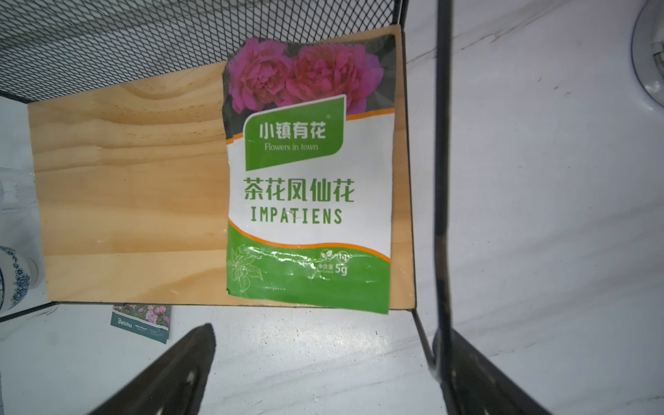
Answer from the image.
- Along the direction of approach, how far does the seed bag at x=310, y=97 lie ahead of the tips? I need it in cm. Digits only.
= 8.6
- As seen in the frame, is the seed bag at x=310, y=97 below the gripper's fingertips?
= no
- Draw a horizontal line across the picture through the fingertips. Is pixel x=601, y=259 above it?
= yes
